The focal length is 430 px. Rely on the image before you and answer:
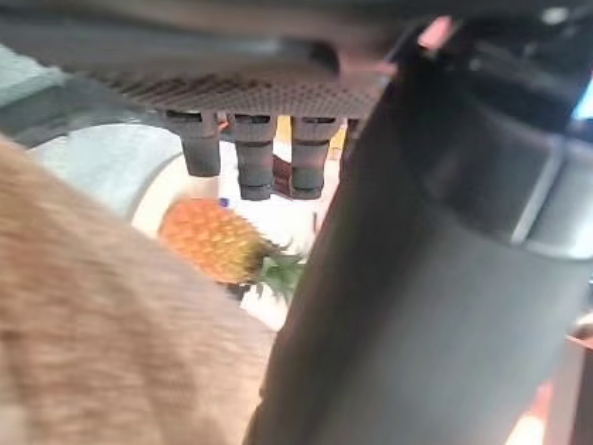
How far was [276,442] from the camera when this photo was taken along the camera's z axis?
0.073m

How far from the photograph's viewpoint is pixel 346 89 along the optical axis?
0.072 m

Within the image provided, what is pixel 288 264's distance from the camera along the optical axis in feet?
1.556

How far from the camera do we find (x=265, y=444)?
0.075 meters

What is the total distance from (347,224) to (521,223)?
2.2 cm

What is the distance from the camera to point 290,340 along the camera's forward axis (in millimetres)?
70

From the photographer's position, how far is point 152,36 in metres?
0.053

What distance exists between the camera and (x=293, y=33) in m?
0.053

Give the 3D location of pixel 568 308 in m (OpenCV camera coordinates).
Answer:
(0.034, 0.011, 0.055)

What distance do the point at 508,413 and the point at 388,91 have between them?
4.7 cm

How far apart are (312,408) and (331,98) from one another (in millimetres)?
53

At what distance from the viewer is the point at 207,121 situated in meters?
0.131

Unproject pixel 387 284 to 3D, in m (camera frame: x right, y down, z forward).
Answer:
(0.012, 0.008, 0.057)

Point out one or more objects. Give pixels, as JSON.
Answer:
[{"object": "pineapple", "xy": [218, 238]}]
